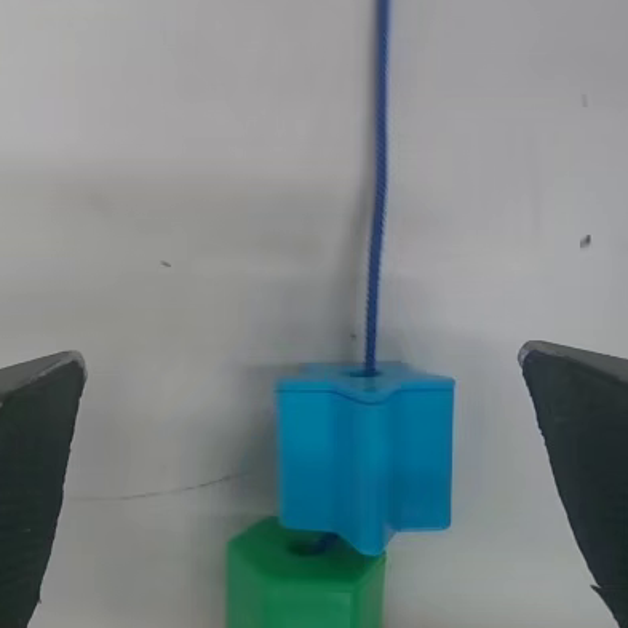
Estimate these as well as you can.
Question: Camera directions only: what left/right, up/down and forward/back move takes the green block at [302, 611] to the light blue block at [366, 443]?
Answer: right by 1.0 cm, up by 3.2 cm, back by 0.6 cm

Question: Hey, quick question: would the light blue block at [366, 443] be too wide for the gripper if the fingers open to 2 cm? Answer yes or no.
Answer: yes

